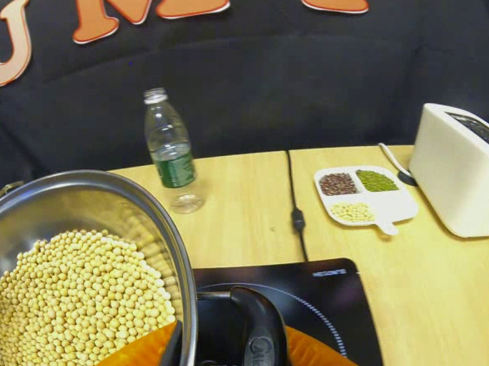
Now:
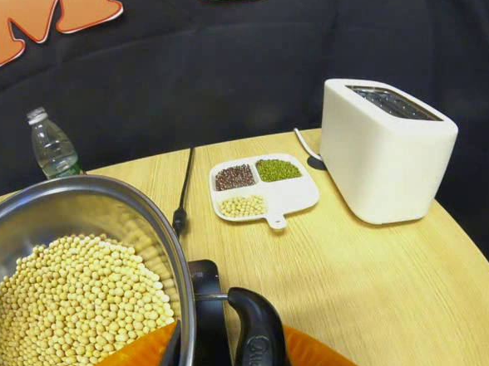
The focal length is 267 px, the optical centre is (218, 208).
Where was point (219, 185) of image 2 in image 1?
[325, 190]
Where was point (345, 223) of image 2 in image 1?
[437, 235]
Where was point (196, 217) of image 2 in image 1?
[309, 219]
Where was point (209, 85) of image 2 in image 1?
[306, 91]
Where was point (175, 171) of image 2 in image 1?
[273, 172]
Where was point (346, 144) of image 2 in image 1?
[443, 165]
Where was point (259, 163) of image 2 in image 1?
[358, 173]
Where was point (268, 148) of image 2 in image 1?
[359, 159]
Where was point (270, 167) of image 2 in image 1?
[369, 178]
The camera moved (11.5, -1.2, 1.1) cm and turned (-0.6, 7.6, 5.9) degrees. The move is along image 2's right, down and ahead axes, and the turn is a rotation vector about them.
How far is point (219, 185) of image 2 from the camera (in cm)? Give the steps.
In image 1: (325, 190)
Lens distortion: too large to triangulate
Depth by eye ≈ 41.2 cm
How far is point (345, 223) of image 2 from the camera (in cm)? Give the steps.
In image 1: (437, 235)
Lens distortion: too large to triangulate
Depth by eye ≈ 31.7 cm
